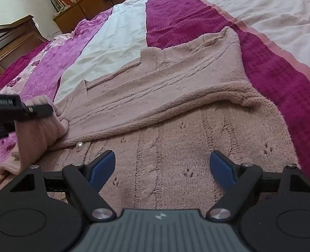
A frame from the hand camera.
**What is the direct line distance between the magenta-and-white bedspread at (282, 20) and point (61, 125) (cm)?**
38 centimeters

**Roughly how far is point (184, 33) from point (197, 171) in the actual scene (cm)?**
32 centimeters

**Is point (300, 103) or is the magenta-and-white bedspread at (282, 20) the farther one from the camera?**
The magenta-and-white bedspread at (282, 20)

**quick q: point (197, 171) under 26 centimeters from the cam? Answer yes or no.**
Yes

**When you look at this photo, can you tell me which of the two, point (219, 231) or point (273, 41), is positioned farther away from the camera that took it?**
Point (273, 41)

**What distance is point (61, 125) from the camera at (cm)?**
27 centimeters

